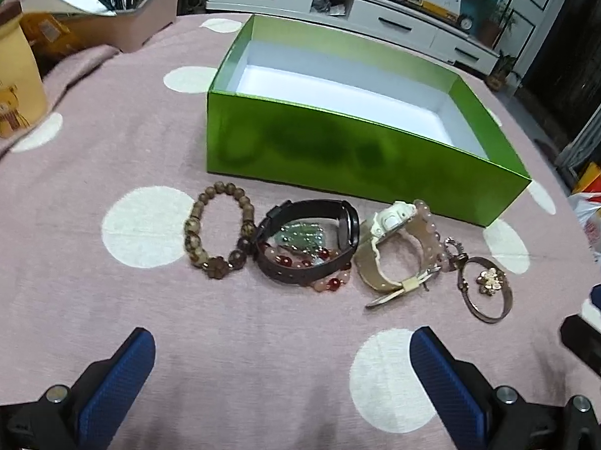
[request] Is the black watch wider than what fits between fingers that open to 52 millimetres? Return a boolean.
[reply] True
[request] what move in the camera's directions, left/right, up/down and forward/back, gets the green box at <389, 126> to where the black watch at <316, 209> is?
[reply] 47 millimetres left, 54 millimetres down and 26 millimetres forward
